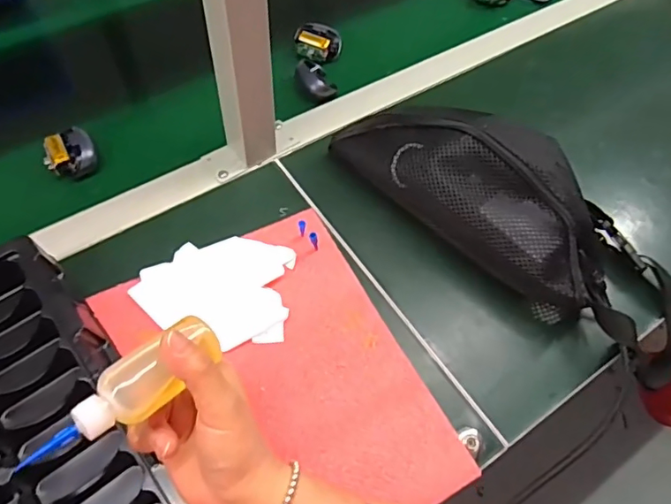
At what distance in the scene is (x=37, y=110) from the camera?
2.525ft

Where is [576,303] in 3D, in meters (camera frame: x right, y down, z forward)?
(0.193, 0.041, 0.426)

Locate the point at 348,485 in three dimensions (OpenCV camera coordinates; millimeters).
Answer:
(9, 169, 385)

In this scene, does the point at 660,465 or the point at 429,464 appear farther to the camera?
the point at 660,465

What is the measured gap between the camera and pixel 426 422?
407 millimetres

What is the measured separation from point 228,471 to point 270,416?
10.1 cm

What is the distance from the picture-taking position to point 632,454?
3.639 feet

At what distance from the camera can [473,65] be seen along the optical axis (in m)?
0.629

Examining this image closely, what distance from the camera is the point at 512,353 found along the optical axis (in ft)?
1.482

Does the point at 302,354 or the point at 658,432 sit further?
the point at 658,432

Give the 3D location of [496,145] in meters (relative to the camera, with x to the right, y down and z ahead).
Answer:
(0.137, -0.091, 0.452)

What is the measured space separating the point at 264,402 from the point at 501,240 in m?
0.234

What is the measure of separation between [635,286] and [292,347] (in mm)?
319

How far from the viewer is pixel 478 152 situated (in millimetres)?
461

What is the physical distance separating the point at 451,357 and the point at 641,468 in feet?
2.925

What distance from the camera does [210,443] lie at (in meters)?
0.304

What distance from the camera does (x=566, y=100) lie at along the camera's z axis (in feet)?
1.991

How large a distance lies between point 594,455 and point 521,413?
834mm

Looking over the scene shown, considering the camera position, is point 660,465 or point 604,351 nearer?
point 604,351

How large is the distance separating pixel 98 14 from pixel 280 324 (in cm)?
56.7

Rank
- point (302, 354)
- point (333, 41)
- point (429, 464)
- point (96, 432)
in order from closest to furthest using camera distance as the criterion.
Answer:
point (96, 432), point (429, 464), point (302, 354), point (333, 41)

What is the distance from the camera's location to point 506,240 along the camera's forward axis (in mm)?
444

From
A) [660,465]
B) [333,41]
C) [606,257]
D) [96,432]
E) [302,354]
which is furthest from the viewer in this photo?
[660,465]
